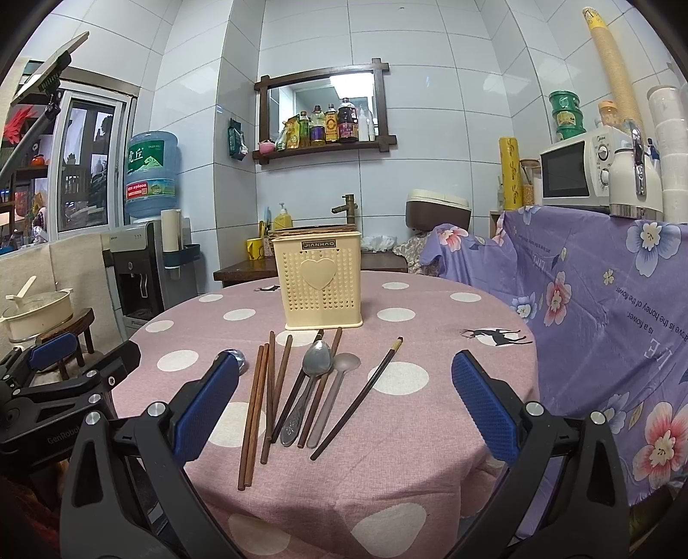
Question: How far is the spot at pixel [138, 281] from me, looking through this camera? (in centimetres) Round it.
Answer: 89

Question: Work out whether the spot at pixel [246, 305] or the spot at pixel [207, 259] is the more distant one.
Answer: spot at pixel [207, 259]

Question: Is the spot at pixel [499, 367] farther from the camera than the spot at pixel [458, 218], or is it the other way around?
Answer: spot at pixel [458, 218]

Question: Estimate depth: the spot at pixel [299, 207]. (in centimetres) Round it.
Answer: 140

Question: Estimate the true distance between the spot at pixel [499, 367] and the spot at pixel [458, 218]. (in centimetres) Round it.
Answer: 91

